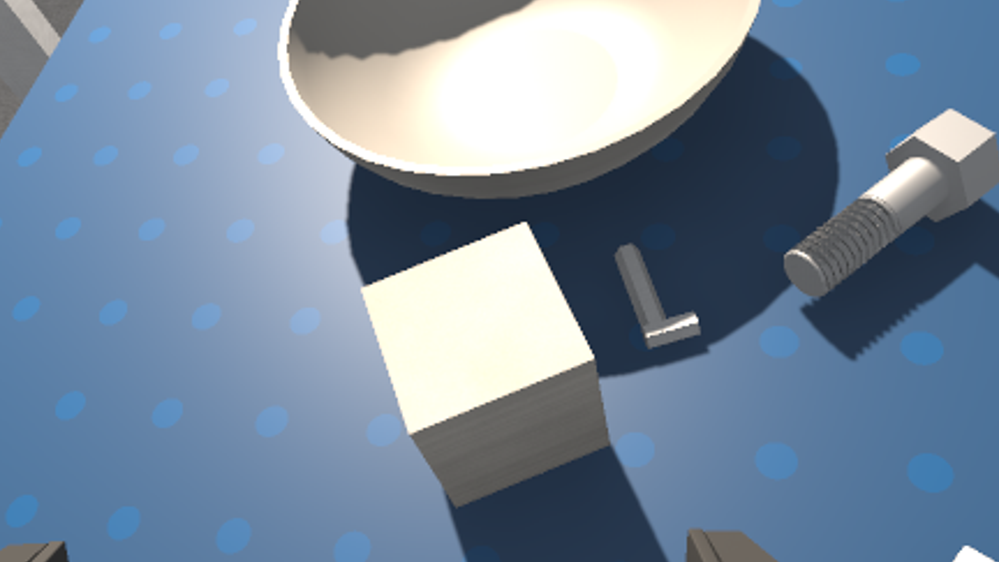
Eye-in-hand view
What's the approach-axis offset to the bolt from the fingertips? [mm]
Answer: 128 mm
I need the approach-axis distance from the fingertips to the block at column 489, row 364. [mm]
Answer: 82 mm
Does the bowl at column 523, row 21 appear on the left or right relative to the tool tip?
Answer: right
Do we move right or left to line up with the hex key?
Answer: right
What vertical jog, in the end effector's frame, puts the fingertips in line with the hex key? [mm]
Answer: up: 5 mm
